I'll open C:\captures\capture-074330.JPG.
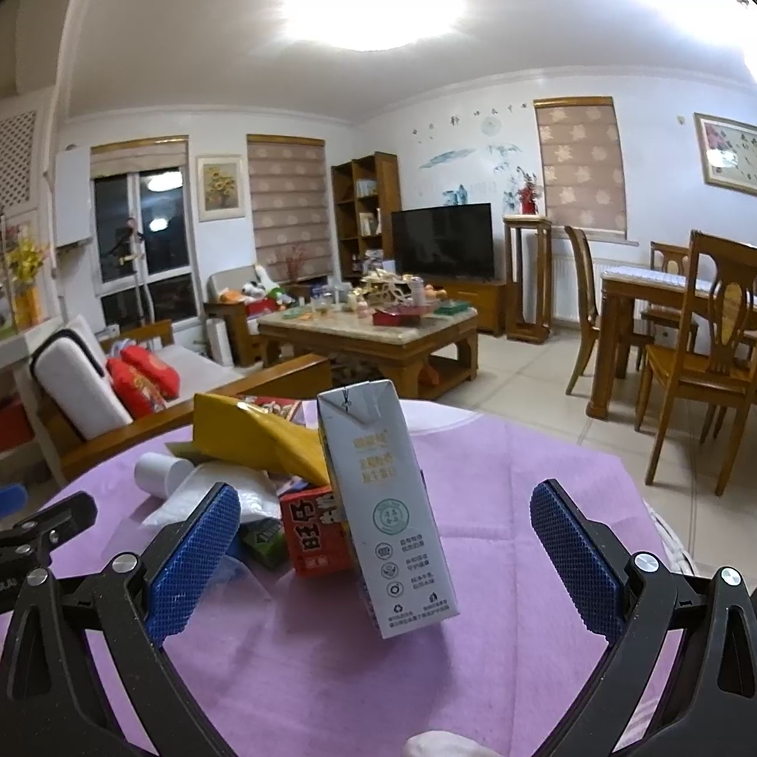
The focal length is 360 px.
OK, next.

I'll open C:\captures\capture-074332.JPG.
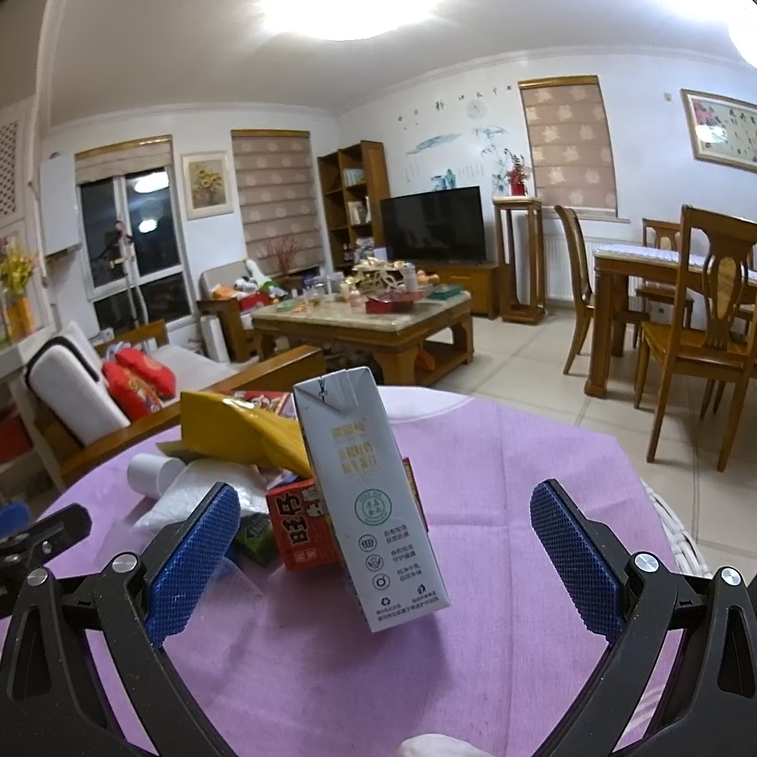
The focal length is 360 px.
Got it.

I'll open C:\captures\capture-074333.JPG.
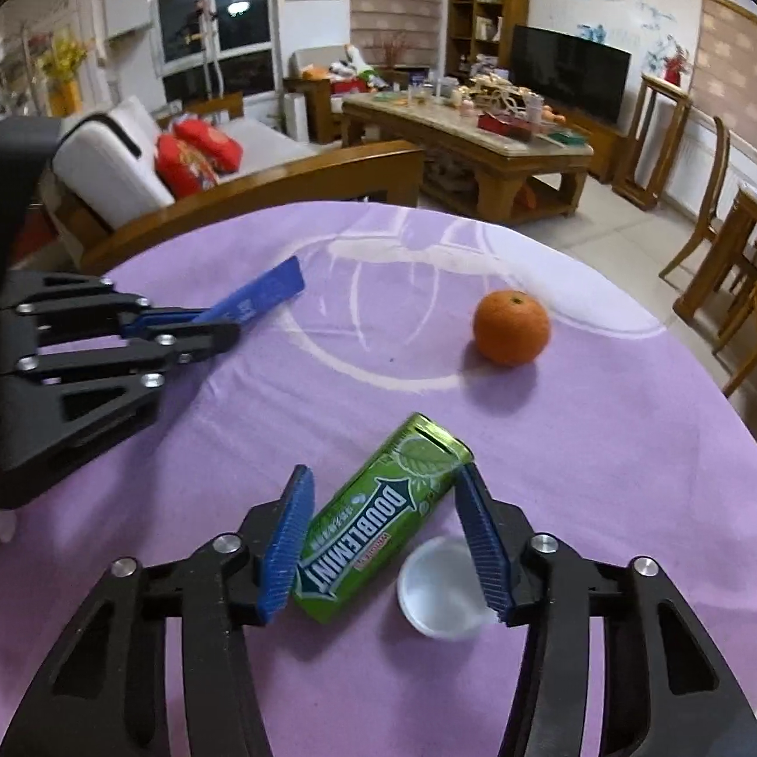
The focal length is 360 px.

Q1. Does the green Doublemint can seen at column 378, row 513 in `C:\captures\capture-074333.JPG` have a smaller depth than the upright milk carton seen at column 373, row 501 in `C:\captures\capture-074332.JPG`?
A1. Yes

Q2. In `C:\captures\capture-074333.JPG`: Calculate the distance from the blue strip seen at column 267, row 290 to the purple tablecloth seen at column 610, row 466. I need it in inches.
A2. 7.5

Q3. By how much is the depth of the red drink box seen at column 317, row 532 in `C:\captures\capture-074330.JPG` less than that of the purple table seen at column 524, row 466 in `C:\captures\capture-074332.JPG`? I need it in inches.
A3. 2.7

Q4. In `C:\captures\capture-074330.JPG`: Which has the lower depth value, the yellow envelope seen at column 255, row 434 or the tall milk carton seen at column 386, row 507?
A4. tall milk carton

